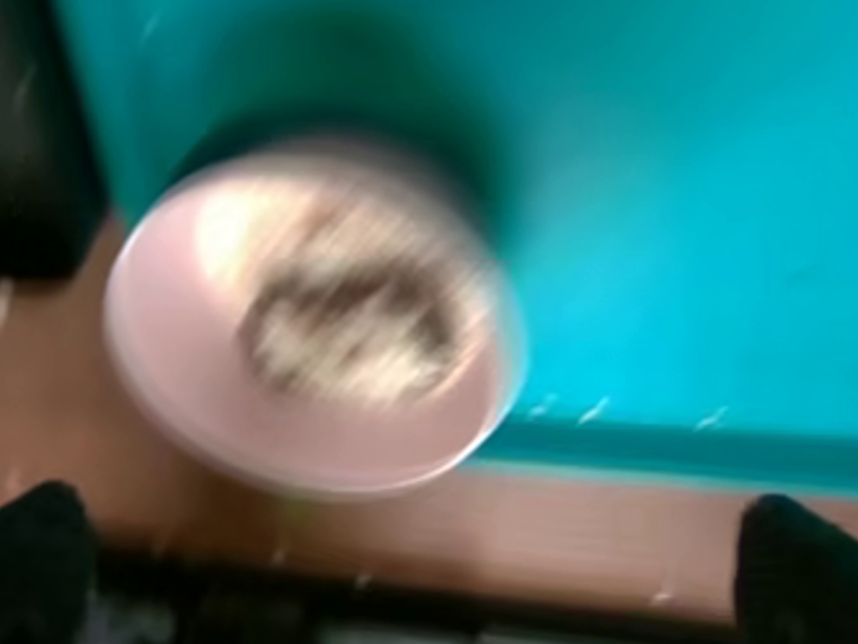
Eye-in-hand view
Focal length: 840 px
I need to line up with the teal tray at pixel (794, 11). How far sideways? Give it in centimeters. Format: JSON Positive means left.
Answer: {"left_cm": -9.9}
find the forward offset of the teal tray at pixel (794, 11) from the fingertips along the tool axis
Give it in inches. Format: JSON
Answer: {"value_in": 5.9}
